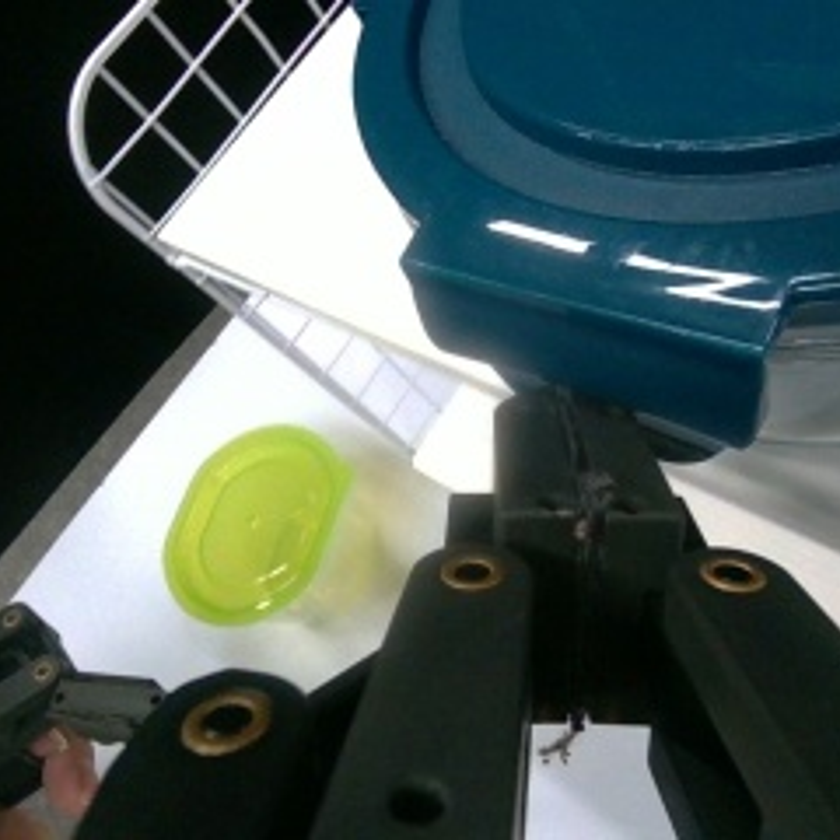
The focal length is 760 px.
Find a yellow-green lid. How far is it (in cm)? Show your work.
Position in the image: (257, 523)
Edge pixels: (212, 621), (297, 425)
Size in the image = √((297 − 212)² + (621 − 425)²) = 214 px
Physical size ≈ 10.3 cm
Depth = focal length × physical size / size in the image = 760 × 10.3 / 214 = 36.6 cm
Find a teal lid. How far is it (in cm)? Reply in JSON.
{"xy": [792, 159], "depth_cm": 8.3}
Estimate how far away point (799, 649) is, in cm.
6.1
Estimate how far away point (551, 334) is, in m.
0.094
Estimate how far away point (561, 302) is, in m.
0.089
